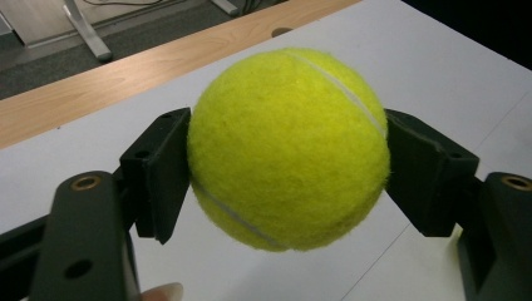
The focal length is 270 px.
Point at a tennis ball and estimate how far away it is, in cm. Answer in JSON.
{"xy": [289, 153], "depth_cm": 7.6}
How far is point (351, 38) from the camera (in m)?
0.442
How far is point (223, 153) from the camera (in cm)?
8.3
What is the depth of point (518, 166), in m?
0.317
